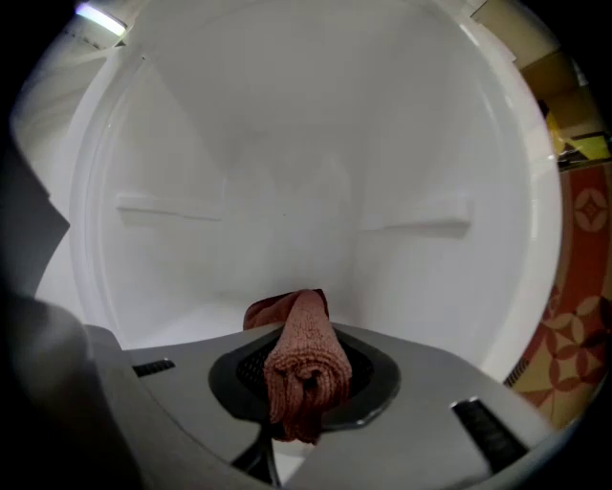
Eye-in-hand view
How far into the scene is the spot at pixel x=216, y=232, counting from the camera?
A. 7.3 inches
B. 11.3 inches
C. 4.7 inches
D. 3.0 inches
A. 7.3 inches
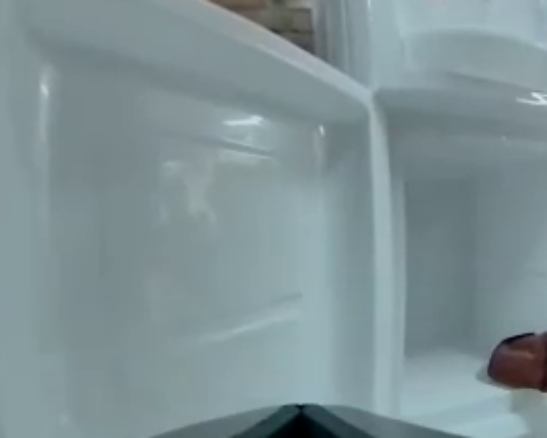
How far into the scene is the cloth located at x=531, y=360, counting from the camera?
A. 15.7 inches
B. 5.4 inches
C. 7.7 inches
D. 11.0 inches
D. 11.0 inches
